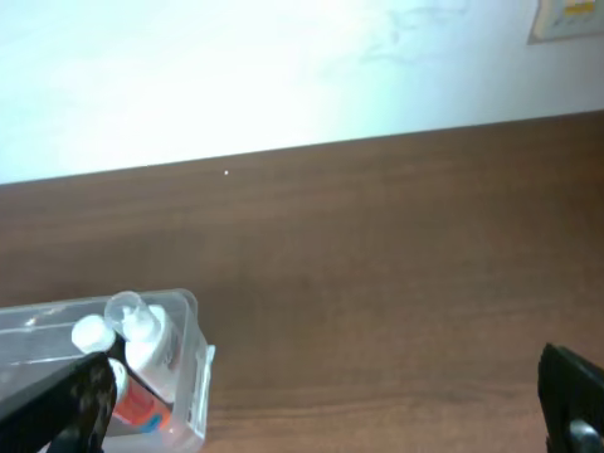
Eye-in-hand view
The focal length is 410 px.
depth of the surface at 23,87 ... 56.9 centimetres.
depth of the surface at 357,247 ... 51.9 centimetres.
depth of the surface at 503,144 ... 61.7 centimetres.
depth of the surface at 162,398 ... 37.5 centimetres.
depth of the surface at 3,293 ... 53.5 centimetres.
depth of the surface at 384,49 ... 55.7 centimetres.
